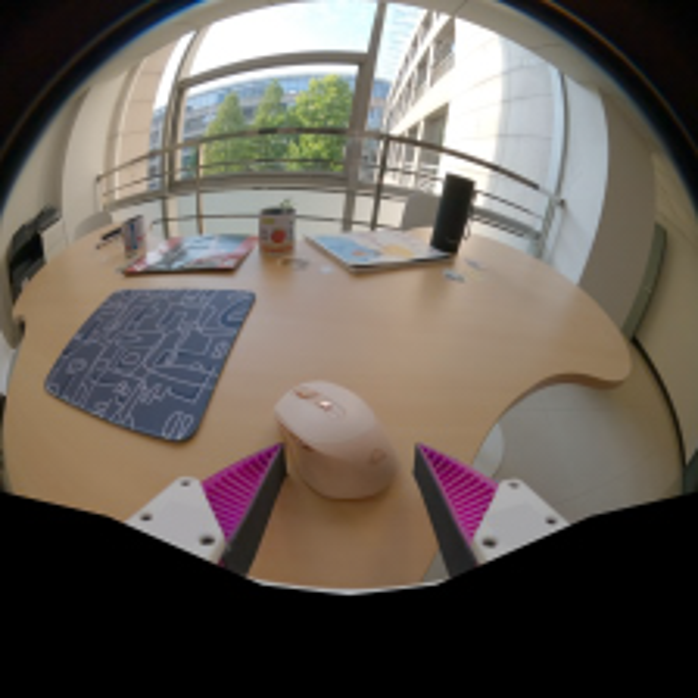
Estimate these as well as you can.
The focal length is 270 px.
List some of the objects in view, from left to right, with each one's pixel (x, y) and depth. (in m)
1. small metal can: [135, 235], 0.496 m
2. dark blue mouse pad: [148, 363], 0.245 m
3. red magazine: [216, 250], 0.491 m
4. small metal can: [275, 225], 0.458 m
5. beige computer mouse: [331, 437], 0.177 m
6. black cylindrical speaker: [453, 213], 0.591 m

